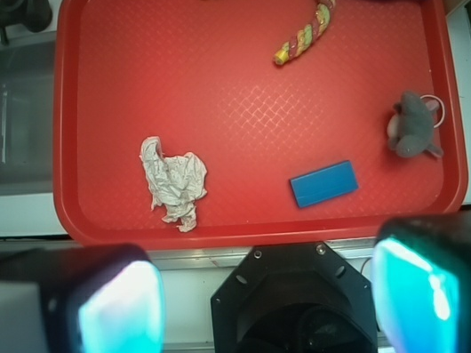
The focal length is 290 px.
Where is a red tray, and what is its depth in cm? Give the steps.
Pixel: (72, 100)
Opposite edges: (53, 111), (456, 85)
Size in the image = √((456 − 53)² + (111 − 85)²) = 404 px
True size ≈ 40.0 cm
Distance = focal length × true size ÷ size in the image = 290 × 40.0 ÷ 404 = 28.7 cm
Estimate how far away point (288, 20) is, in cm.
30.1
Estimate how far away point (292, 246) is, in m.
0.27
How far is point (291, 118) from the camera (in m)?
0.29
